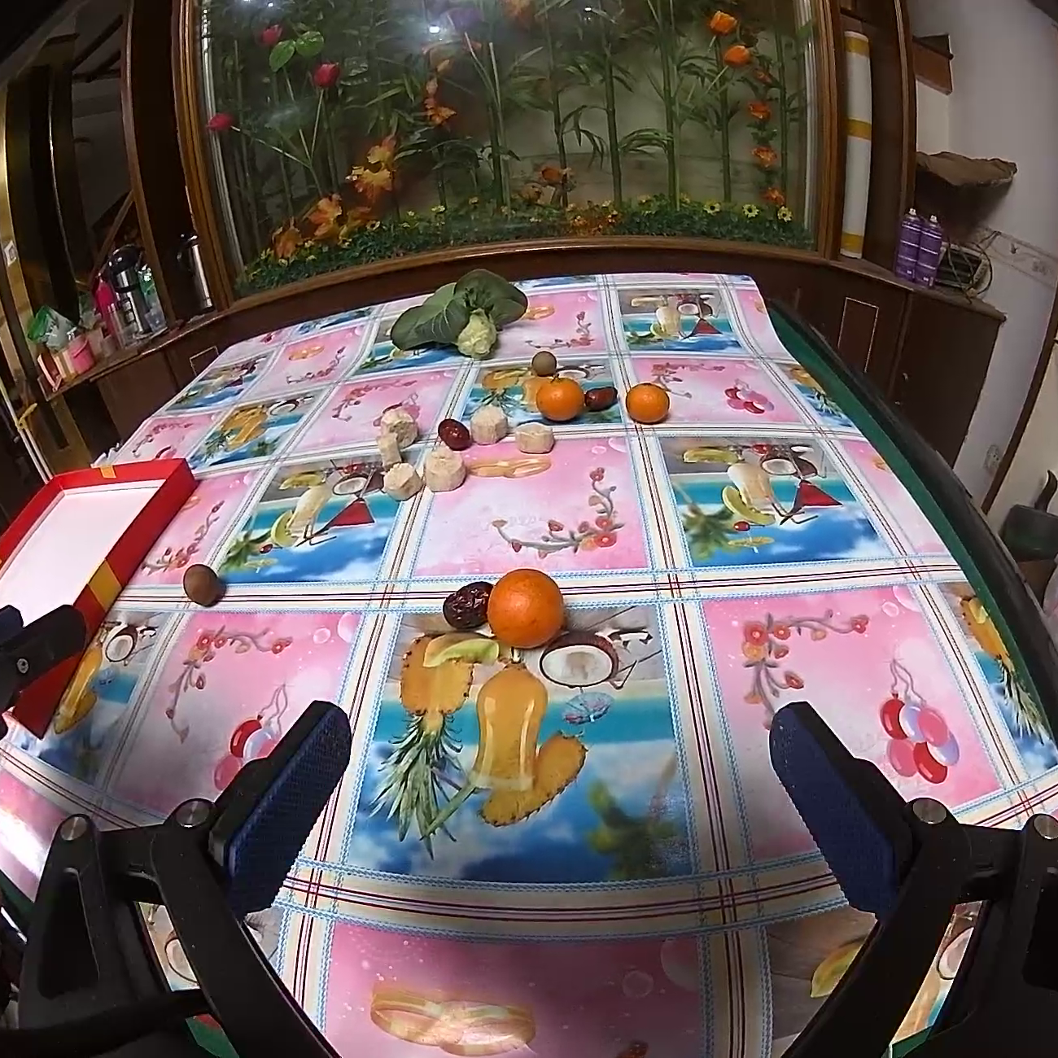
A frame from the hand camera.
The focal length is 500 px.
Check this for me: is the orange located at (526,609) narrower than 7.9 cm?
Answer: Yes.
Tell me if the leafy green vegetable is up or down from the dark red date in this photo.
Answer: up
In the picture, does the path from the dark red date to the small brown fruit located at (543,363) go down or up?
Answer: up
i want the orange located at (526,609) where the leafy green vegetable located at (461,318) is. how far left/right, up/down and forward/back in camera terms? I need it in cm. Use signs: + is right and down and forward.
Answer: -8.2, -25.8, +24.3
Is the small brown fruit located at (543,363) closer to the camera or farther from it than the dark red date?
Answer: farther
